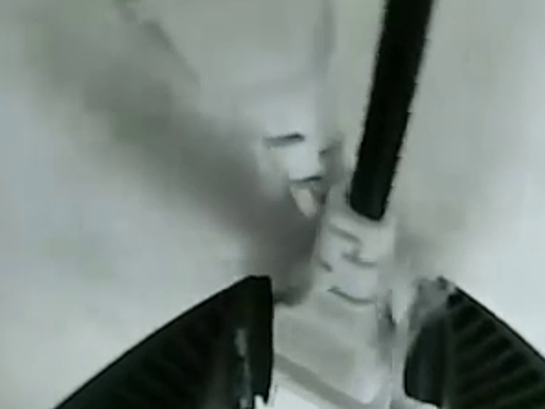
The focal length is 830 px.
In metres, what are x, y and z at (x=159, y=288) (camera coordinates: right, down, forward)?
(-0.019, 0.014, 0.141)

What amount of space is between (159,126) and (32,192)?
26 mm

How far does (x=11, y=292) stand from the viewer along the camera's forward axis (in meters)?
0.146

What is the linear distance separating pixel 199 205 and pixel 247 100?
0.023 m

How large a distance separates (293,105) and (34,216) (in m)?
0.049

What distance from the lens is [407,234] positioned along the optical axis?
0.126 m

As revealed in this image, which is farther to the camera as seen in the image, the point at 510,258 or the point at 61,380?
the point at 61,380

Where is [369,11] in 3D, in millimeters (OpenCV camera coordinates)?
(12, -25, 106)

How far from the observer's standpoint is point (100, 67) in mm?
117

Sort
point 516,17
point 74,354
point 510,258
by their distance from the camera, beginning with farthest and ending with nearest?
point 74,354 > point 510,258 > point 516,17

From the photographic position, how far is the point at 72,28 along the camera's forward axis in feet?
0.376

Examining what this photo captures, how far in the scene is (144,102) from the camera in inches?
4.70

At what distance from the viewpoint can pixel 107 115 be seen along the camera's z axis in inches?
4.79

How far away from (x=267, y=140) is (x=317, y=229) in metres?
0.016

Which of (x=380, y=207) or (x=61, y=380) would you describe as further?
(x=61, y=380)

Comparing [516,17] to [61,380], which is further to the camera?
[61,380]

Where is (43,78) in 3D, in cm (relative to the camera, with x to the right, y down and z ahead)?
(-3.2, -1.8, 12.0)

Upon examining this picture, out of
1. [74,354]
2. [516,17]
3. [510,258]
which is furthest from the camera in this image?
[74,354]

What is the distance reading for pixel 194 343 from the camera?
115 millimetres

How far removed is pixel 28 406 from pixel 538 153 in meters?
0.107

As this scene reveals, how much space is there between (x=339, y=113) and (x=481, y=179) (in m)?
0.023

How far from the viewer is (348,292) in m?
0.121

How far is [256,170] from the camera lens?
123 mm
